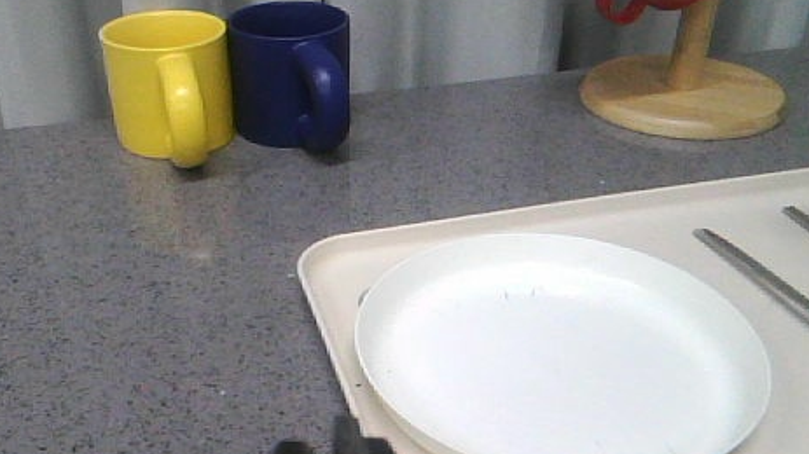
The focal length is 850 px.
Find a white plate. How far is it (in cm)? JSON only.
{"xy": [558, 365], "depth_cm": 40.6}
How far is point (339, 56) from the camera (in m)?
0.59
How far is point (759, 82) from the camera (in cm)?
66.6
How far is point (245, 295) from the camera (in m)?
0.47
